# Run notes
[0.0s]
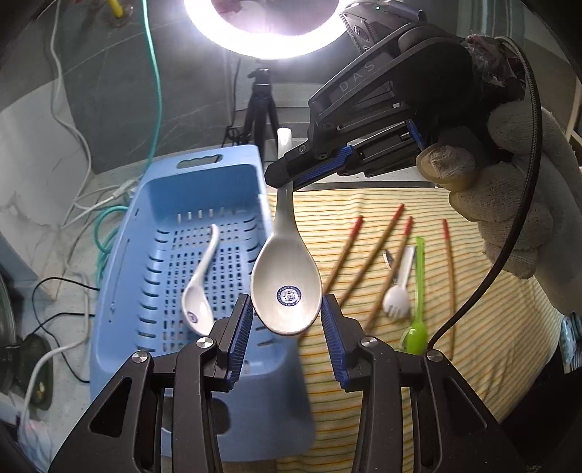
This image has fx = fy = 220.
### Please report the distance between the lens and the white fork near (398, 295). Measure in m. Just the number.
0.215

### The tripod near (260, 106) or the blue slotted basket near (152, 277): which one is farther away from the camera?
tripod

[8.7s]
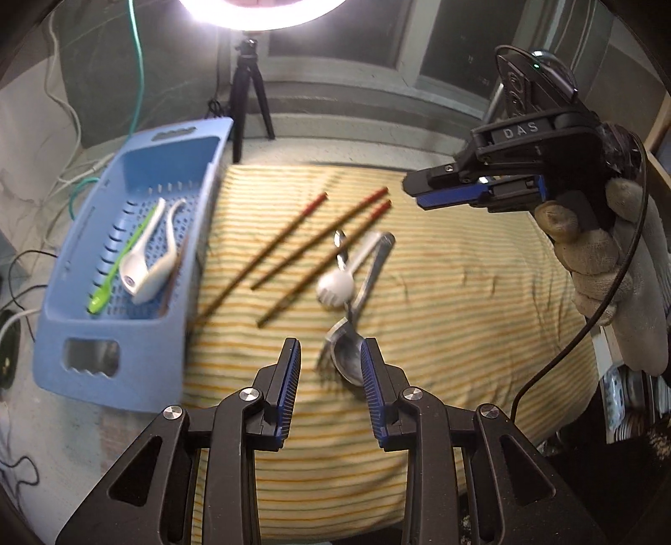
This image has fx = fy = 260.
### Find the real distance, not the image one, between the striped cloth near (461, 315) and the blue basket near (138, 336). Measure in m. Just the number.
0.290

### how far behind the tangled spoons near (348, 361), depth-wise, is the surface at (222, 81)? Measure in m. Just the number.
0.154

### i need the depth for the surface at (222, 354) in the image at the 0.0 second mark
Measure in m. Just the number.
0.075

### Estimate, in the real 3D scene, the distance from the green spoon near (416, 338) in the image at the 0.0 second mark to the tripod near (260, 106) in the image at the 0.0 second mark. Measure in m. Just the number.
0.381

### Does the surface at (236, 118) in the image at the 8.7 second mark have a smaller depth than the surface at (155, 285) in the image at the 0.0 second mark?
no

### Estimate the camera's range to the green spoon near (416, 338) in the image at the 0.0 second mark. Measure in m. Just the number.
0.178

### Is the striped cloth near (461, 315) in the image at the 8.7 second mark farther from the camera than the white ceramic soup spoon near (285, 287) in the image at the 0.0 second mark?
yes

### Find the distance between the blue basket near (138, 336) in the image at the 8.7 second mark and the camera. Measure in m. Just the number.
0.142

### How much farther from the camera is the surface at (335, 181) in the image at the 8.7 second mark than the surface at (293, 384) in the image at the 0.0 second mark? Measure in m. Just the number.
0.198

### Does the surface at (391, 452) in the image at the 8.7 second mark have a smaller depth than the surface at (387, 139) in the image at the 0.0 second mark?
no

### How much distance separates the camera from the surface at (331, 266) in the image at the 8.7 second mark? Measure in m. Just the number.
0.255

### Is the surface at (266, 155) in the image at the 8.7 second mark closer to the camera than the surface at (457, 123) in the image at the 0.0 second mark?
no

